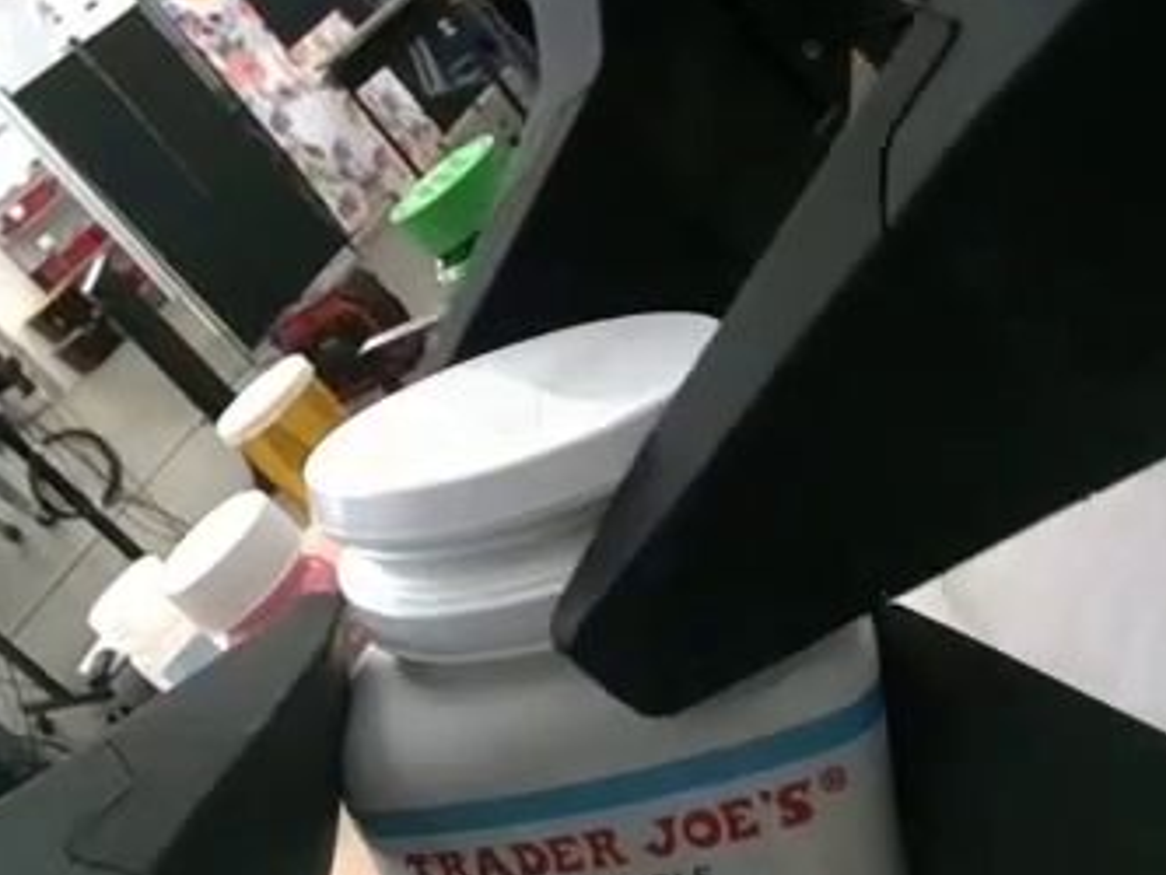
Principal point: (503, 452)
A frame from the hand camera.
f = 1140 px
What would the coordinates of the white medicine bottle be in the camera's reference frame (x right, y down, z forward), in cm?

1.0, 3.2, 8.7

